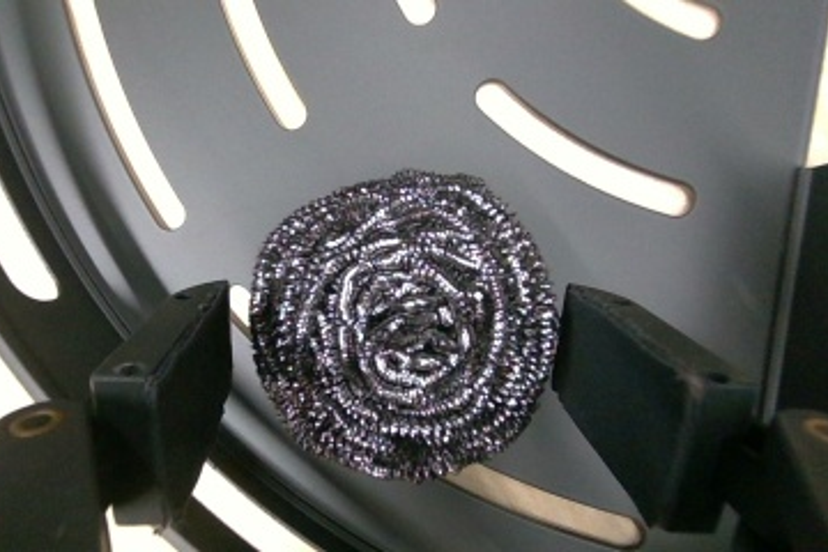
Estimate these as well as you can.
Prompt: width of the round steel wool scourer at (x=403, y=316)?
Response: 4.9cm

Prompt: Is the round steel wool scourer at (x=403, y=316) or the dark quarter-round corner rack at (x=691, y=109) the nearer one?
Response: the round steel wool scourer

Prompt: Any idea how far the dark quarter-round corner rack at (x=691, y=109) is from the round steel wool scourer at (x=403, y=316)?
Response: 9.5cm

